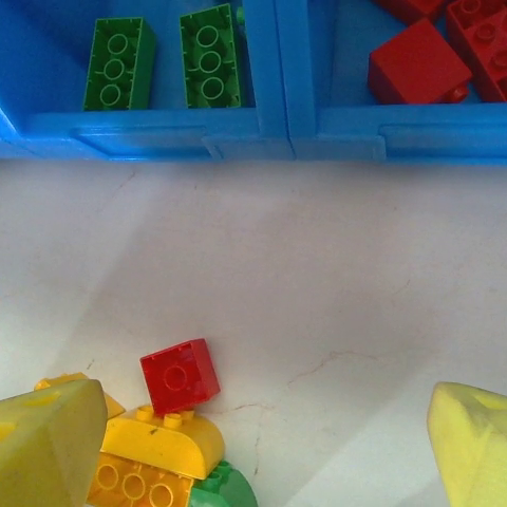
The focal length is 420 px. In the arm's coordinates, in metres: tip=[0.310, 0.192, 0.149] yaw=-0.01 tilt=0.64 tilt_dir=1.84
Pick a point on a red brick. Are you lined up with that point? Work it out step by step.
Red brick: pixel (180, 375)
Spot straight below the gripper: (316, 352)
Error right in the picture ≈ -0.070 m
Error up in the picture ≈ -0.012 m
Picture right, in the arm's axes = (cos(yaw), sin(yaw)) = (cos(-0.01), sin(-0.01)) = (1.000, -0.010)
Picture up, in the arm's axes = (-sin(yaw), cos(yaw)) = (0.010, 1.000)
Move = error right · picture right + error up · picture up = -0.070 · (1.000, -0.010) + (-0.012) · (0.010, 1.000) = (-0.070, -0.011) m
Goal = tip + move = (0.310, 0.192) + (-0.070, -0.011) = (0.240, 0.181) m
Distance to move = √((-0.070)² + (-0.011)²) = 0.071 m
Lined up (within 0.02 m)? 0.071 ≥ 0.02, so no
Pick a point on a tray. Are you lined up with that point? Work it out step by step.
Tray: pixel (243, 143)
Spot straight below the gripper: (316, 352)
Error right in the picture ≈ -0.029 m
Error up in the picture ≈ 0.100 m
Picture right, in the arm's axes = (cos(yaw), sin(yaw)) = (cos(-0.01), sin(-0.01)) = (1.000, -0.010)
Picture up, in the arm's axes = (-sin(yaw), cos(yaw)) = (0.010, 1.000)
Move = error right · picture right + error up · picture up = -0.029 · (1.000, -0.010) + 0.100 · (0.010, 1.000) = (-0.028, 0.100) m
Goal = tip + move = (0.310, 0.192) + (-0.028, 0.100) = (0.282, 0.292) m
Distance to move = √((-0.028)² + 0.100²) = 0.104 m
Lined up (within 0.02 m)? 0.104 ≥ 0.02, so no
